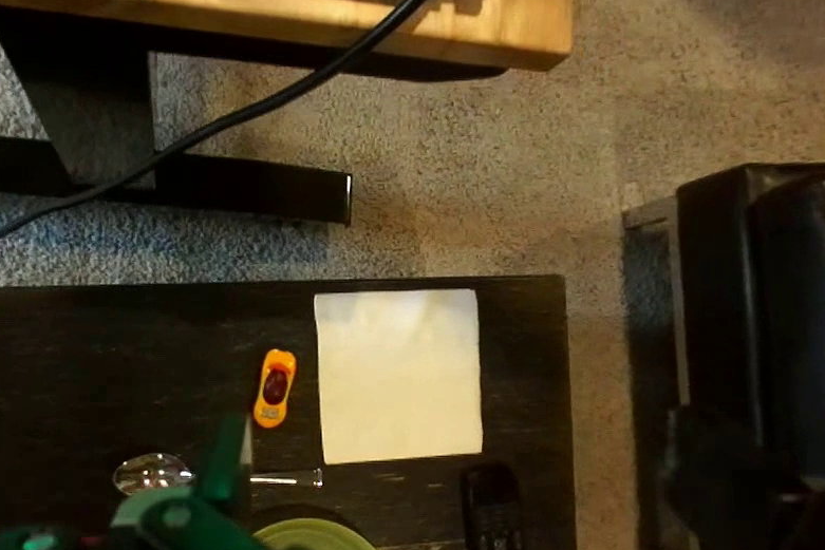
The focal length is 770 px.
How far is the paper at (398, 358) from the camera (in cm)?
76.5
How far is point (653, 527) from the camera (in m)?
1.298
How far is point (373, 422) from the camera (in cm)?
76.1
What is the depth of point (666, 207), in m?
1.159
